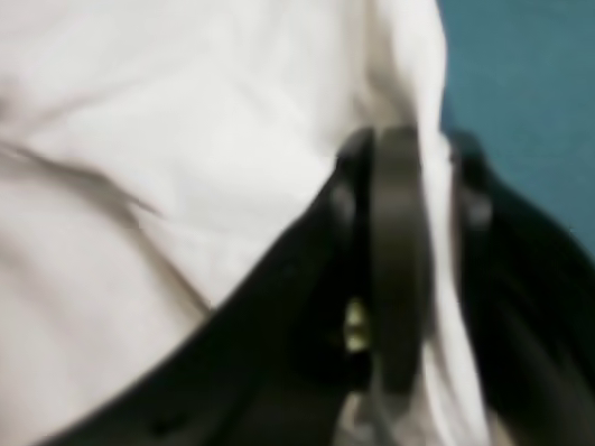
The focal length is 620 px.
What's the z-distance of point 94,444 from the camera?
6.0 centimeters
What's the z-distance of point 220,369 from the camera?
6.9 centimeters
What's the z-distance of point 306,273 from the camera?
8.4 centimeters
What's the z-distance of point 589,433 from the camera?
5.9 centimeters
